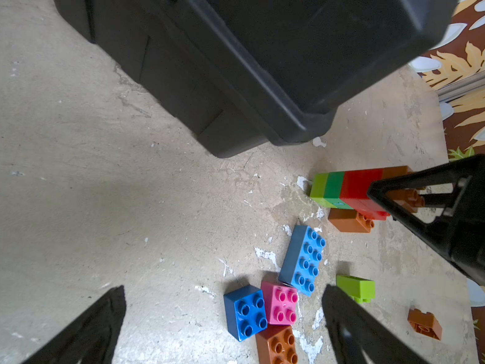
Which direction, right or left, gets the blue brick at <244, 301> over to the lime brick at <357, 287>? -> right
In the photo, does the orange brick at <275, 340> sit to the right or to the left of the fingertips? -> right
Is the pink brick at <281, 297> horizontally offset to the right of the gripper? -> yes
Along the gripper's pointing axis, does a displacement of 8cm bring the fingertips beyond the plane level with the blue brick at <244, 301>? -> yes
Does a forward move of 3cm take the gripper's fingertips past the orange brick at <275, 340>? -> no
